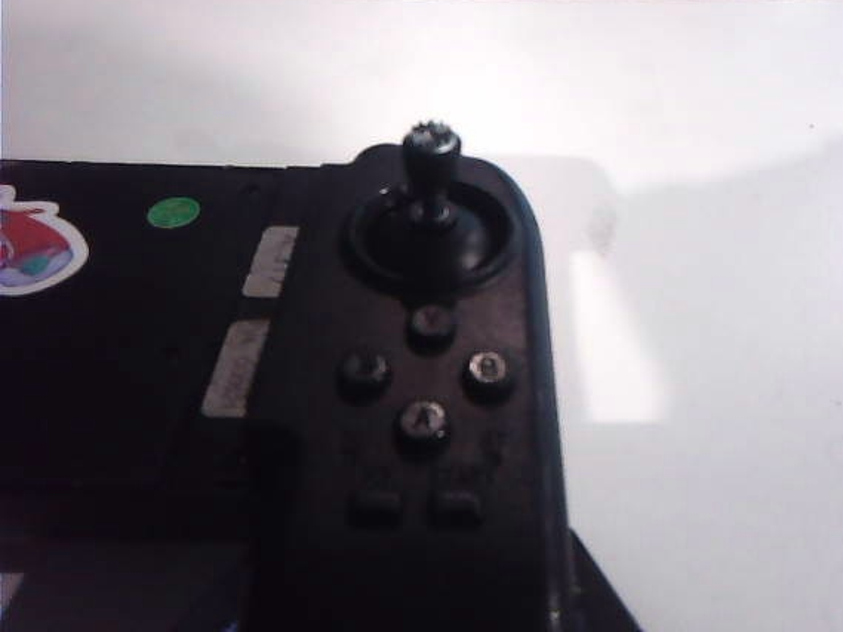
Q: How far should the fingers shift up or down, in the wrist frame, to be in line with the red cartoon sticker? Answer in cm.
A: up by 2.2
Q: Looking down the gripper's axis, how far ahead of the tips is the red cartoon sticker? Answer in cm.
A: 4.1
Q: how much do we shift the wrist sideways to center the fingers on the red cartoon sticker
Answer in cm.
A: left by 7.0
